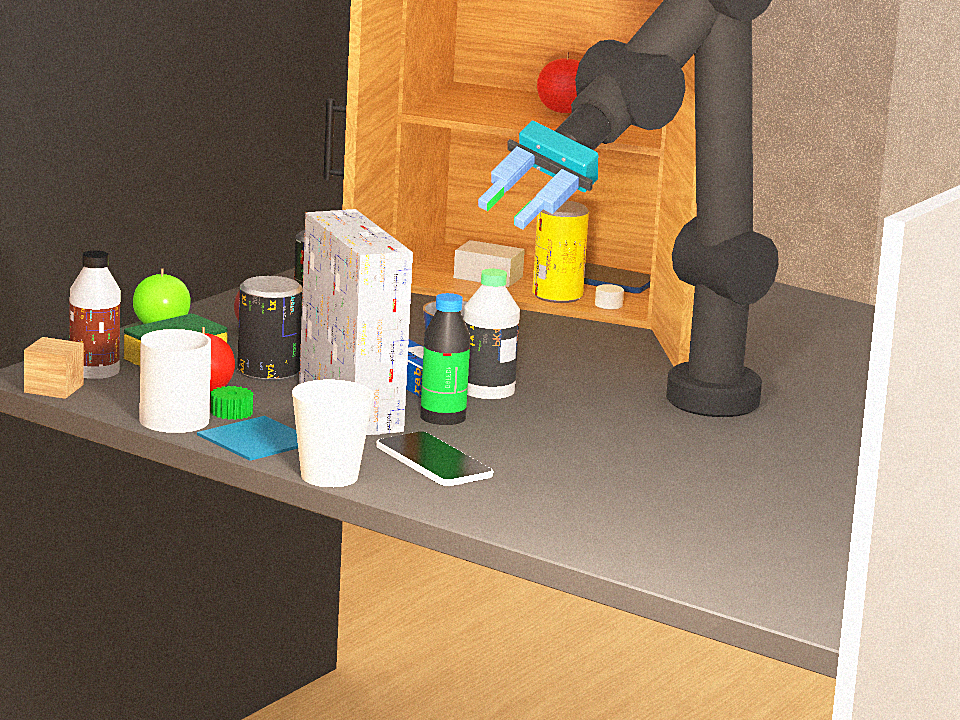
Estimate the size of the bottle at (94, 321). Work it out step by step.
Physical size ≈ 15.1 cm
Opposite edges: (94, 250), (94, 378)
Size in pixels = 378 - 250 = 128 px
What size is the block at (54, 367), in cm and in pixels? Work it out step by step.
Physical size ≈ 6.7 cm
Opposite edges: (24, 366), (82, 369)
Size in pixels = sqrt((82 - 24)^2 + (369 - 366)^2) = 58 px
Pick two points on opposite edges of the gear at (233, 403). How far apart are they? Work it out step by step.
Physical size ≈ 4.6 cm
Opposite edges: (211, 403), (252, 403)
Size in pixels = 252 - 211 = 41 px
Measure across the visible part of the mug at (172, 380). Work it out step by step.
Physical size ≈ 7.7 cm
Opposite edges: (140, 380), (209, 381)
Size in pixels = sqrt((209 - 140)^2 + (381 - 380)^2) = 69 px
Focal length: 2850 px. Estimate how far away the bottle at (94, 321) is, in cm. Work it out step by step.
Depth = focal length * physical size / size in pixels = 2850 * 15.1 / 128 = 336.2 cm
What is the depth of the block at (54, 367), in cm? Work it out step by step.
Depth = focal length * physical size / size in pixels = 2850 * 6.7 / 58 = 329.2 cm
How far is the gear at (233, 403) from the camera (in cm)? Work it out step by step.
Depth = focal length * physical size / size in pixels = 2850 * 4.6 / 41 = 319.8 cm
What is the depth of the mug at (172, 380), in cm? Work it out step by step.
Depth = focal length * physical size / size in pixels = 2850 * 7.7 / 69 = 318.0 cm
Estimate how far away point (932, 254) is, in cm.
262.9
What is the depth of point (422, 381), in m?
3.26
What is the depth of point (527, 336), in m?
3.58
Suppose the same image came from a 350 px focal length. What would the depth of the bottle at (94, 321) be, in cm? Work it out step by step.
Depth = focal length * physical size / size in pixels = 350 * 15.1 / 128 = 41.3 cm
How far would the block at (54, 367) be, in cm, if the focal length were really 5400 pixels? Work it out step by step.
Depth = focal length * physical size / size in pixels = 5400 * 6.7 / 58 = 623.8 cm
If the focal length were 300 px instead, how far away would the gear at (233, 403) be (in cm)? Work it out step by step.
Depth = focal length * physical size / size in pixels = 300 * 4.6 / 41 = 33.7 cm
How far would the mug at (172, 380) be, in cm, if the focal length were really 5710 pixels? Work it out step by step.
Depth = focal length * physical size / size in pixels = 5710 * 7.7 / 69 = 637.2 cm
